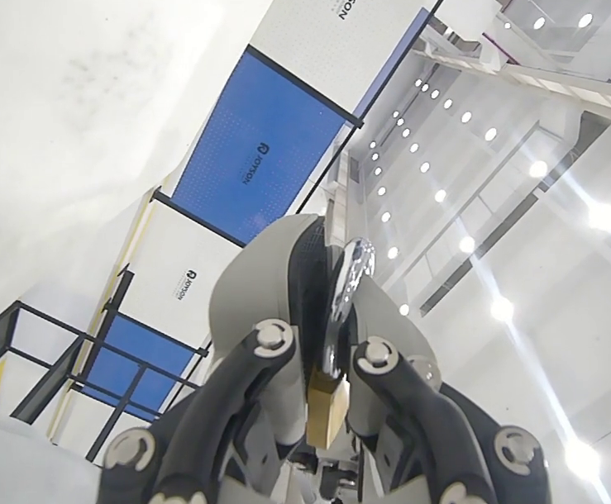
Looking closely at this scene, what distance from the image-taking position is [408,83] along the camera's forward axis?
1363.0 cm

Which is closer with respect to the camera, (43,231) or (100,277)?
(43,231)

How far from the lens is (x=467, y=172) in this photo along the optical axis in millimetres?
11687

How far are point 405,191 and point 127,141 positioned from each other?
1360.4cm

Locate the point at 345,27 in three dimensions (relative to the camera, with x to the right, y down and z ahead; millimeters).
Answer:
(293, -1663, 2902)

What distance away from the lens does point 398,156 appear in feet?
46.83

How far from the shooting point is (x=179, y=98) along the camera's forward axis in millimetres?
430

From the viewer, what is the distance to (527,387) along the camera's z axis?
8.29 m

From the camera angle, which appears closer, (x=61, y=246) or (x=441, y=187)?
(x=61, y=246)

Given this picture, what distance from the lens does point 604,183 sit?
8.66 m

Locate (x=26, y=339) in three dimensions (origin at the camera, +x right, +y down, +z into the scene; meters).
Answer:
(-1.901, 0.601, 2.755)

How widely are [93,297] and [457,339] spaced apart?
8.68 metres

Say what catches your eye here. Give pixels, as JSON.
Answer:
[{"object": "silver shackle", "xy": [350, 276]}]

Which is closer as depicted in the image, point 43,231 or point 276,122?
point 43,231

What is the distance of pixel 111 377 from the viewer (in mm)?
5214

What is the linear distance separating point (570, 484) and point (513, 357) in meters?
2.76

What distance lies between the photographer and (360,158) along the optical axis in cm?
1496.2

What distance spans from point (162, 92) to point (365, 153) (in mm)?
15351
